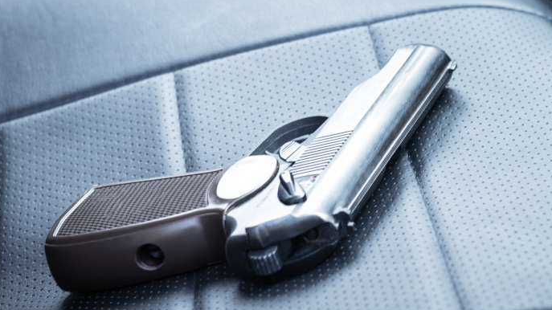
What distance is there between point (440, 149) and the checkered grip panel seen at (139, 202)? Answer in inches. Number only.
5.3
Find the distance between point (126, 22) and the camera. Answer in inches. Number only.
18.8
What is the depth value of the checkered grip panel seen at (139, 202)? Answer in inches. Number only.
14.5
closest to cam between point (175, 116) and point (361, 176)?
point (361, 176)
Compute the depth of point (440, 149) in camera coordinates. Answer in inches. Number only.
15.4
